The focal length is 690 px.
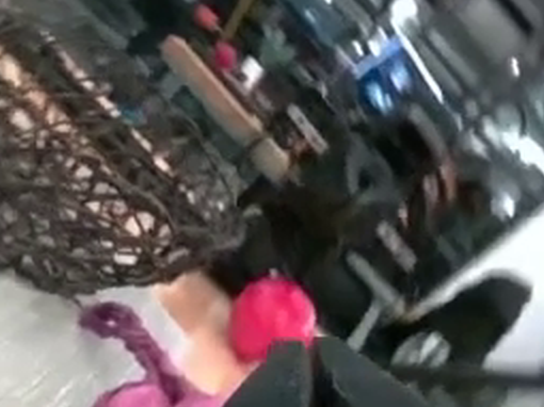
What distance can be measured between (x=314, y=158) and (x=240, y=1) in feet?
11.961

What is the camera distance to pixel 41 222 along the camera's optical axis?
0.393 m

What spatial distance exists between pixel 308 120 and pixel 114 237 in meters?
0.264

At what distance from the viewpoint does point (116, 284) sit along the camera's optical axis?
452mm

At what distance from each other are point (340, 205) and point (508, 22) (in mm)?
4273

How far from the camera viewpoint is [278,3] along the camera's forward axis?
4113mm

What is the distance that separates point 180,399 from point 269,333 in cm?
28.2

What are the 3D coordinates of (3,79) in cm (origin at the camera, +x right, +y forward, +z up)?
(-14.0, 35.7, 6.4)

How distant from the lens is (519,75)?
449.5 centimetres

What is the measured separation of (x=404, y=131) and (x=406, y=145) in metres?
0.013

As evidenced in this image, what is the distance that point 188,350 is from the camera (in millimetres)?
573

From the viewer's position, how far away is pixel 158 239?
41.4cm

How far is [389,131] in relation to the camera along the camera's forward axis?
0.635 meters

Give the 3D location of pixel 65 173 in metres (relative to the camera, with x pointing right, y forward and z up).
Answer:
(-0.113, 0.374, 0.016)

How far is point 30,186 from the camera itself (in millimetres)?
379

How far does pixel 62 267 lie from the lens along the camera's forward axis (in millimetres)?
423

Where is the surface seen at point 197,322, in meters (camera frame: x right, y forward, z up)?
(-0.070, 0.635, -0.112)
